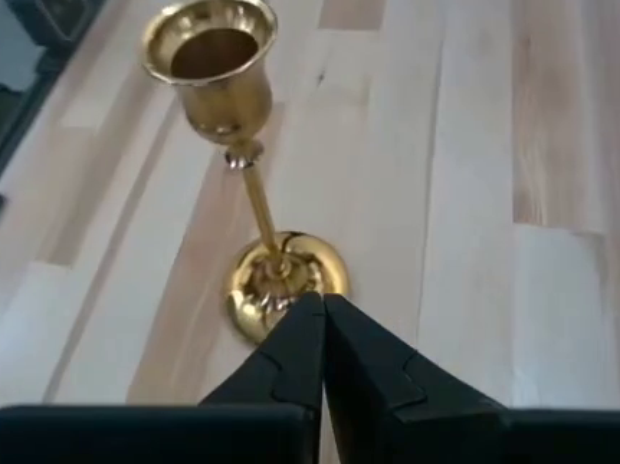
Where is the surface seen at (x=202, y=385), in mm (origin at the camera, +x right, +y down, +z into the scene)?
(-52, 73, 219)

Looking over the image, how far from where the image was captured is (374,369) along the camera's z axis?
69 millimetres

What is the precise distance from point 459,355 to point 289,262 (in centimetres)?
9.1

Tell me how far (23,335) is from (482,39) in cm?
33.3

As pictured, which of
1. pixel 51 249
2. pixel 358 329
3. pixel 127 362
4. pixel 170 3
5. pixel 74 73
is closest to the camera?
pixel 358 329

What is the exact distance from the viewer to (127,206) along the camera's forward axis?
0.889 feet

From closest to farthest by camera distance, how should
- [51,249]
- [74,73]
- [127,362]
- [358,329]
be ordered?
[358,329] → [127,362] → [51,249] → [74,73]

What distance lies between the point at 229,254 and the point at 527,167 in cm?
17.1

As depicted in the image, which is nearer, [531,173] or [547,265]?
[547,265]

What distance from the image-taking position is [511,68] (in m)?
0.303

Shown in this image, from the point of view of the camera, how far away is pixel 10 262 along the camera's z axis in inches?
10.15

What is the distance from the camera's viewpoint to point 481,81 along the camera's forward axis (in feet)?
0.982

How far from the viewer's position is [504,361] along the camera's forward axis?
0.217 metres

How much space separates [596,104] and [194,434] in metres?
0.319

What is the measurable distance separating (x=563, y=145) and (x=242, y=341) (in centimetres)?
20.7

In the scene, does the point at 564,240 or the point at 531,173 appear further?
the point at 531,173

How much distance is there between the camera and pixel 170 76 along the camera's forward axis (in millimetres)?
101

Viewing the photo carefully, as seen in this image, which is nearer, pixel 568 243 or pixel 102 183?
pixel 568 243

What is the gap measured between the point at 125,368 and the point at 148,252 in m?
0.064

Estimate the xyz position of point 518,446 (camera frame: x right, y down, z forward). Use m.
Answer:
(0.015, 0.015, 0.034)

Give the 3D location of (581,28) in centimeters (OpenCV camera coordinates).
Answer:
(17.6, -13.3, 31.5)

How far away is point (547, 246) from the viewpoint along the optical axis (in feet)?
0.795

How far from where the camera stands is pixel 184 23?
0.352 feet
